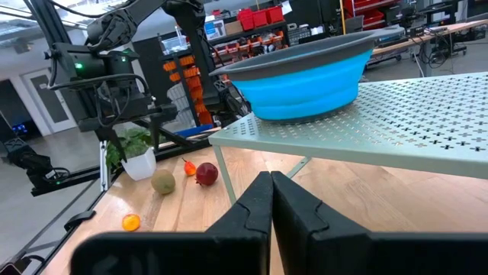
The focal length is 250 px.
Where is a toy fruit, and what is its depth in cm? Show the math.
Pixel: (207, 172)
Edge pixels: (207, 163), (207, 185)
Span in the image = 185 - 163 = 22 px
Actual span: about 4.7 cm
Distance from the camera = focal length * actual span / span in the image = 250 * 4.7 / 22 = 53.4 cm
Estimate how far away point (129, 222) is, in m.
0.44
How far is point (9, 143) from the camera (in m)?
0.68
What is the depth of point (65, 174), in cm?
79.3
